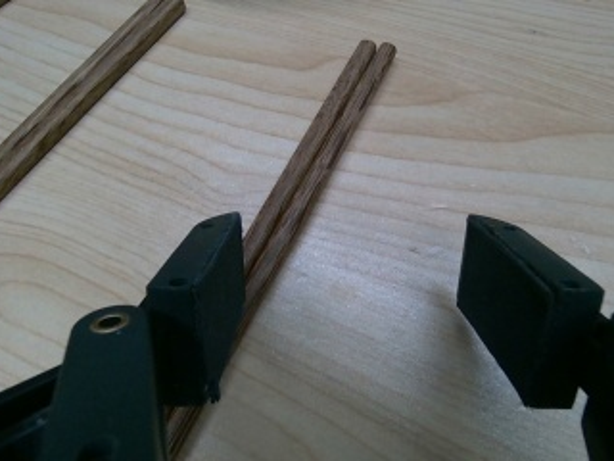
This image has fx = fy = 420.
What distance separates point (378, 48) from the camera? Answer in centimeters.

about 16.0 cm

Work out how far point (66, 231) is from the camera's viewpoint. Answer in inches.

about 5.1 in

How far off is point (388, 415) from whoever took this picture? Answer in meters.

about 0.098 m

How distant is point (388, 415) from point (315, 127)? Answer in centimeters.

about 9.0 cm

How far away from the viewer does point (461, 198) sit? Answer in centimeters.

about 12.7 cm

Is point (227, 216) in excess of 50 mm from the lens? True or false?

true

